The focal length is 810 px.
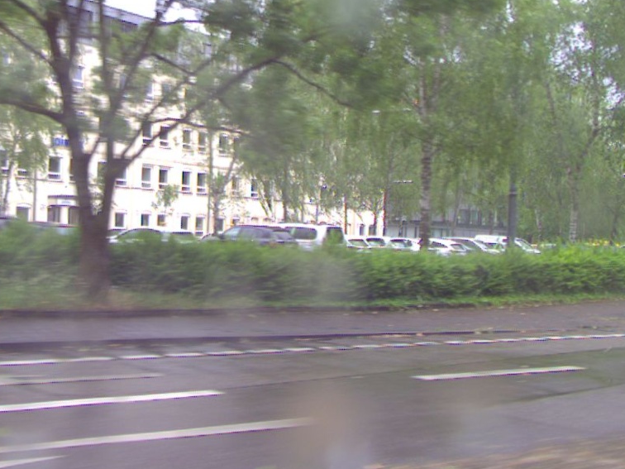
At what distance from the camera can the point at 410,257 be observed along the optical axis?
838 inches

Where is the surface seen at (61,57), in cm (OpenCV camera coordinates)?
(-445, -304, 1401)

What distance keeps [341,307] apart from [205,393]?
11.0ft

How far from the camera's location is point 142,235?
16.4 m

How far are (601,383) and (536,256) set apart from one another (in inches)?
640

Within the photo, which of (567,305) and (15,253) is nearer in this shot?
(15,253)

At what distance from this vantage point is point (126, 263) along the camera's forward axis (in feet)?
53.1

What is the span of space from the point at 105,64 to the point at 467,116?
14167 millimetres

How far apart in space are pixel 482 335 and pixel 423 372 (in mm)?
5250

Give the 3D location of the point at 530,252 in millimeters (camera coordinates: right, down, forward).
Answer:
(6013, 507, 25030)

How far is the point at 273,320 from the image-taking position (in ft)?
47.7

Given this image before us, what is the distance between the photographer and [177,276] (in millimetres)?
16566

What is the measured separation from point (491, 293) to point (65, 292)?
13.0 m

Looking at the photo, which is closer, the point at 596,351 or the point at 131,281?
the point at 596,351

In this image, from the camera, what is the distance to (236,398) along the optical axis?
55.2 ft

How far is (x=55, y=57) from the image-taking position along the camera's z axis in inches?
553

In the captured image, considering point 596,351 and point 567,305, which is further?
point 567,305

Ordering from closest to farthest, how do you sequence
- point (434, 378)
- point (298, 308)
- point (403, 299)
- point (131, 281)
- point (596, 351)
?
point (434, 378) → point (596, 351) → point (131, 281) → point (298, 308) → point (403, 299)

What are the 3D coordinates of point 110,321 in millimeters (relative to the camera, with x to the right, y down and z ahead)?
(-3234, 1339, 12757)

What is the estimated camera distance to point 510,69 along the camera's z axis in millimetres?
22806

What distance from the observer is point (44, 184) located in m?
59.9

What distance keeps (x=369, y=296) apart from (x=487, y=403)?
11839 millimetres

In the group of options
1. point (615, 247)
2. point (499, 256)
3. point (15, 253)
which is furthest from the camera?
point (615, 247)
